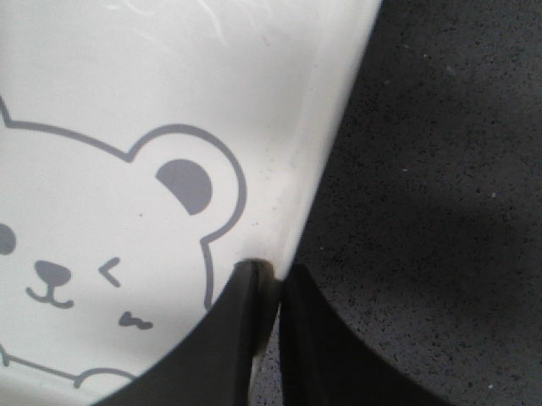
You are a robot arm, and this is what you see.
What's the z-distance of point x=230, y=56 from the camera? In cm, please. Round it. 11
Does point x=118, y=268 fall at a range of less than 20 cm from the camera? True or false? True
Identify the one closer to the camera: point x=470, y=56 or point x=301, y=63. point x=301, y=63
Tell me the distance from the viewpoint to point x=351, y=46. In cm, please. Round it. 12
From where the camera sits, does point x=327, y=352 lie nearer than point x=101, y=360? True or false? True
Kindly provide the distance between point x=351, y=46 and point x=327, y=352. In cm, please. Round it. 8
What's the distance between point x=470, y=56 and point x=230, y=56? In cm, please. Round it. 20
